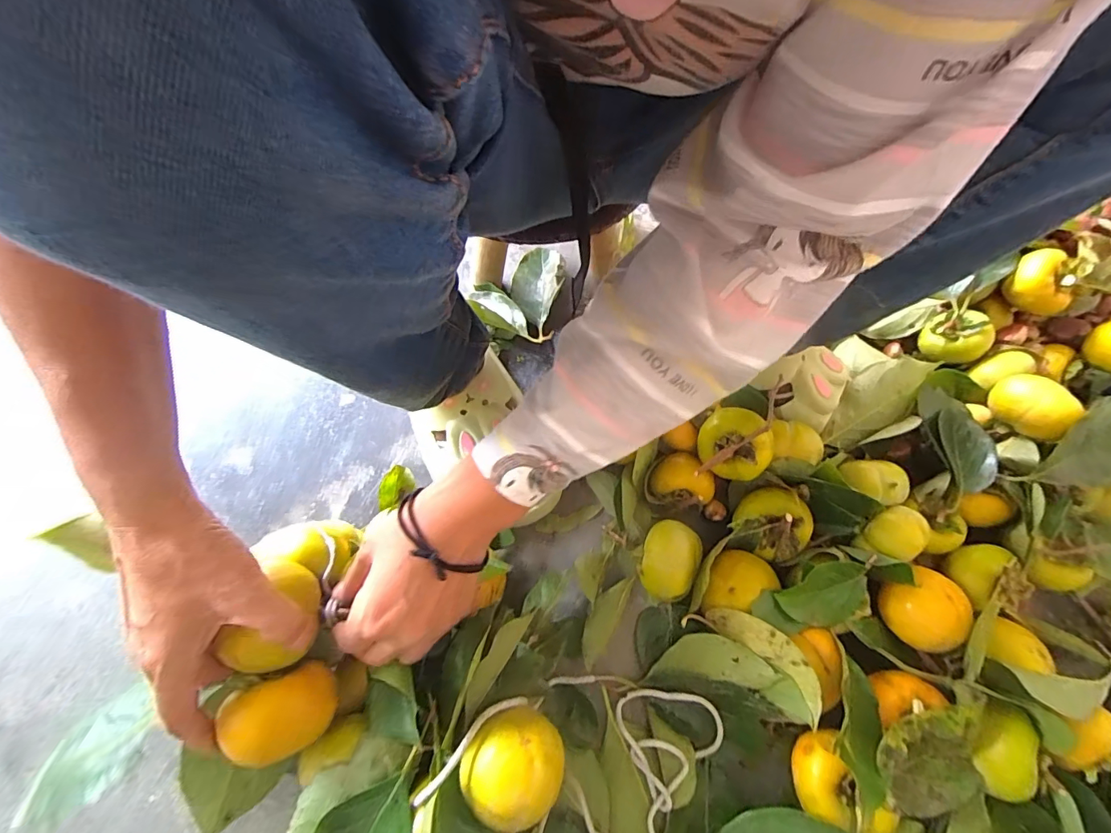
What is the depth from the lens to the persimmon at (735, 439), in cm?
44.3
